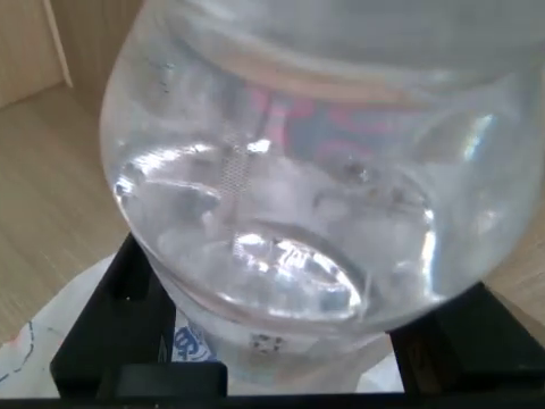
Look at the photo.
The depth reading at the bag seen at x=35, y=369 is 23.4 centimeters.
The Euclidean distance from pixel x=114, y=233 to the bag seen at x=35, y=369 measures 13.4 centimeters.
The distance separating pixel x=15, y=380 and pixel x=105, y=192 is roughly 18.6 centimeters.
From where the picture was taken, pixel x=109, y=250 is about 32.6 centimeters away.
